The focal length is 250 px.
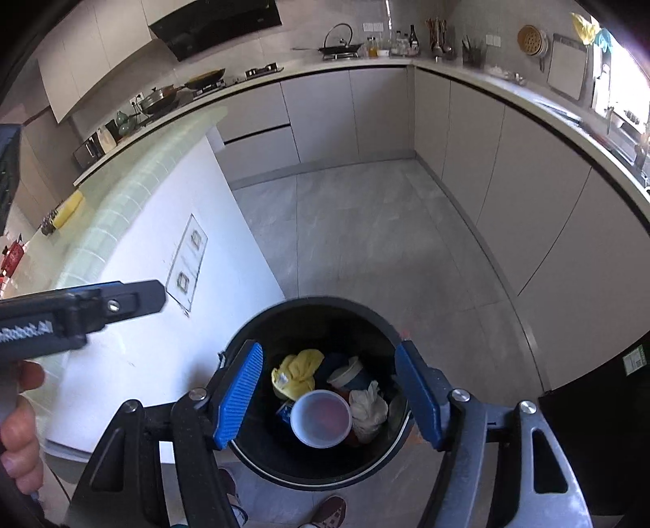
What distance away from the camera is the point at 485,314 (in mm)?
902

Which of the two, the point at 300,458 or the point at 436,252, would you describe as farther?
the point at 436,252

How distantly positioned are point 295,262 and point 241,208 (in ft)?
2.275

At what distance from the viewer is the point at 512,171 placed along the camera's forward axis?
0.669m

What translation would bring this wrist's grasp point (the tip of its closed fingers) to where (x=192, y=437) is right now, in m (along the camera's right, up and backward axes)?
(-0.038, -0.006, 0.079)

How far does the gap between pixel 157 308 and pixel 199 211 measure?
0.432m

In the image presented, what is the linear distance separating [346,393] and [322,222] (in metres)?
1.133

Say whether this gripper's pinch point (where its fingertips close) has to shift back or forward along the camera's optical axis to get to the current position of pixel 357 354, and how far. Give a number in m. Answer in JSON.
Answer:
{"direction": "forward", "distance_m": 0.222}

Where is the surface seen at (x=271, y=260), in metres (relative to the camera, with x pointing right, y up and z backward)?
(-0.285, 0.102, -1.261)

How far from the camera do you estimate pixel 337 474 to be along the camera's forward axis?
21.8cm

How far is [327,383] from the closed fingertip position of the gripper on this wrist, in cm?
26.9

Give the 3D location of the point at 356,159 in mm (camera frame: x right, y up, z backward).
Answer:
(211, 879, -1655)

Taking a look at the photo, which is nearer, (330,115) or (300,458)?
(300,458)

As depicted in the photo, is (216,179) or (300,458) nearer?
(300,458)

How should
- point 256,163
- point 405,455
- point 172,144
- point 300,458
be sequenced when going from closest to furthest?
point 300,458, point 172,144, point 405,455, point 256,163

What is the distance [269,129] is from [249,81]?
37.1cm

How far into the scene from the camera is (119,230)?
21.0 centimetres

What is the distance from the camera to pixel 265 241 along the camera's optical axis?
1.352 metres

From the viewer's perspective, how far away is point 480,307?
3.040 ft

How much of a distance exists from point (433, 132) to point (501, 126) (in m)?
0.655

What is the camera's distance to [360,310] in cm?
29.4

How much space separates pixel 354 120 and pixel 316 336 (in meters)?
1.548

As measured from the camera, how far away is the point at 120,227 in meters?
0.210

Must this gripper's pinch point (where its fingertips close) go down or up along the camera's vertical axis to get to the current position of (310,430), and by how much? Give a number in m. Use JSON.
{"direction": "down", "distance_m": 0.170}

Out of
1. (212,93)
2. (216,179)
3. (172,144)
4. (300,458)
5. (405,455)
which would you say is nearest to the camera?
(300,458)

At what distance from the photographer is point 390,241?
1212 mm

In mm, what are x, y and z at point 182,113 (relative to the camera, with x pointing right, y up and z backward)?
(-957, 1097, -1164)
